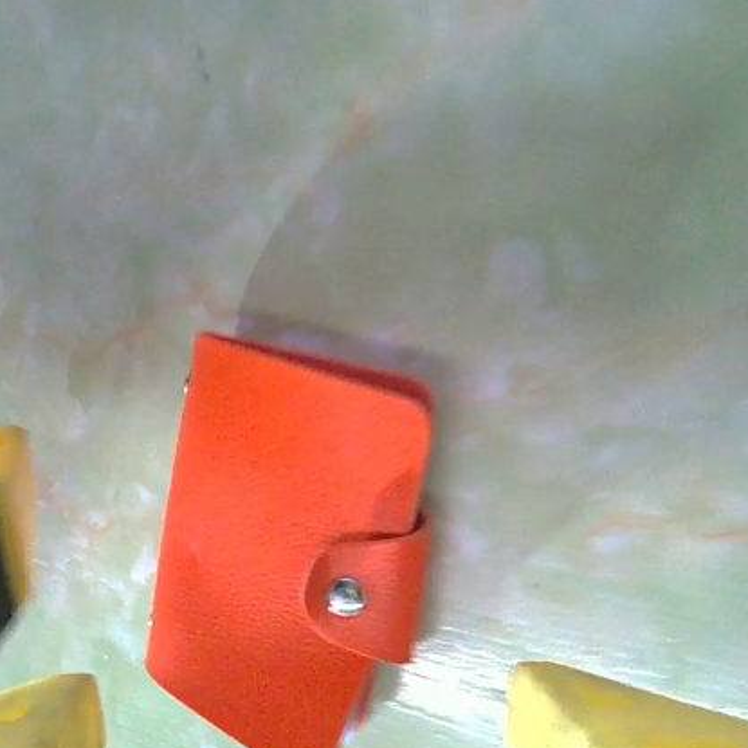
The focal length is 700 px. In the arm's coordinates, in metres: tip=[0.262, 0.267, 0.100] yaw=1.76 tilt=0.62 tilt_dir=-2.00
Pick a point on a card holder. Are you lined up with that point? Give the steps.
Card holder: pixel (296, 530)
Going straight down, the gripper lands at: (494, 543)
Offset right in the image ≈ -0.045 m
Offset up in the image ≈ 0.003 m
Image right, in the arm's axes = (cos(yaw), sin(yaw)) = (cos(1.76), sin(1.76)) = (-0.188, 0.982)
Image up, in the arm's axes = (-sin(yaw), cos(yaw)) = (-0.982, -0.188)
Move = offset right × image right + offset up × image up = -0.045 × (-0.188, 0.982) + 0.003 × (-0.982, -0.188) = (0.006, -0.045) m
New position = tip + move = (0.262, 0.267) + (0.006, -0.045) = (0.268, 0.222) m
Length of the move = √(0.006² + (-0.045)²) = 0.045 m
Lined up (within 0.02 m)? 0.045 ≥ 0.02, so no
